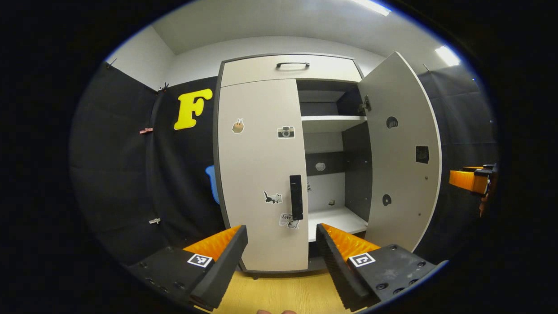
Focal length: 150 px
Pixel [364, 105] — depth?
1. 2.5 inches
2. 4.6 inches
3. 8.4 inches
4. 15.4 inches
4
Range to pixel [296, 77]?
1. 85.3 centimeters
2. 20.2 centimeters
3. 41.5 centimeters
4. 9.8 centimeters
3
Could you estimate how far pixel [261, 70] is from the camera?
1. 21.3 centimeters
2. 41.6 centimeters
2
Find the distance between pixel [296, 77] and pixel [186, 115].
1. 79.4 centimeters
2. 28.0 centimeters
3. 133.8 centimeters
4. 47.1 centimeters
1
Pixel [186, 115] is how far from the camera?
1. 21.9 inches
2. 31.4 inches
2
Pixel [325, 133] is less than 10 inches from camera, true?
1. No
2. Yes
1
